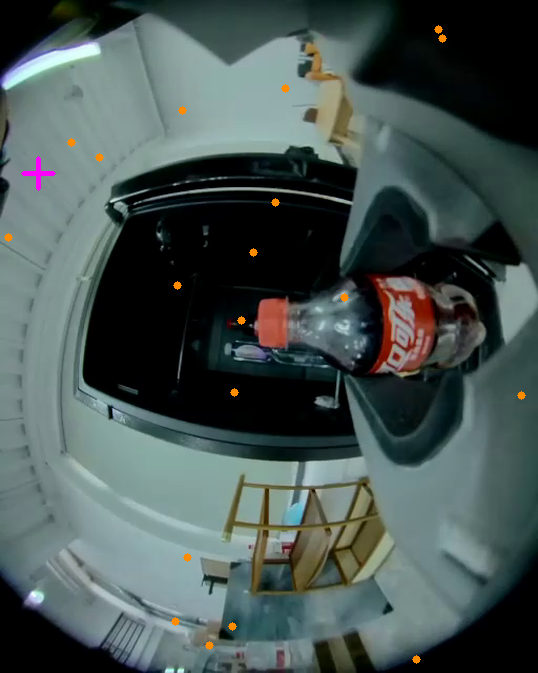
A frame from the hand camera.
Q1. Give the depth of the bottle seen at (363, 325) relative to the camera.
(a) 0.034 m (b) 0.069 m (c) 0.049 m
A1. (b)

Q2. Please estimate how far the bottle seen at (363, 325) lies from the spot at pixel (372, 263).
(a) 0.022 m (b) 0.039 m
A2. (b)

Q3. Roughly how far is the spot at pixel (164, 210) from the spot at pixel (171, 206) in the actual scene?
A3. 0.019 m

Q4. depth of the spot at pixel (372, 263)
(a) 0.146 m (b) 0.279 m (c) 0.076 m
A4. (c)

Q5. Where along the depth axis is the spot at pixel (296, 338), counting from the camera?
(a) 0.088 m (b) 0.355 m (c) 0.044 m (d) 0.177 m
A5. (a)

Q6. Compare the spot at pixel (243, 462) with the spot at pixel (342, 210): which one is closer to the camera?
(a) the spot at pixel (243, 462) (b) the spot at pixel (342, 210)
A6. (b)

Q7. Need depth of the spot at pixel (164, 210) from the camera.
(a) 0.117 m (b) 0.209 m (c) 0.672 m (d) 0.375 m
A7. (b)

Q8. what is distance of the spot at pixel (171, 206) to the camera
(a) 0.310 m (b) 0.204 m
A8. (b)

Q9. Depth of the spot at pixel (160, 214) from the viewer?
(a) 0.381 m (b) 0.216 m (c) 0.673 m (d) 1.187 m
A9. (b)

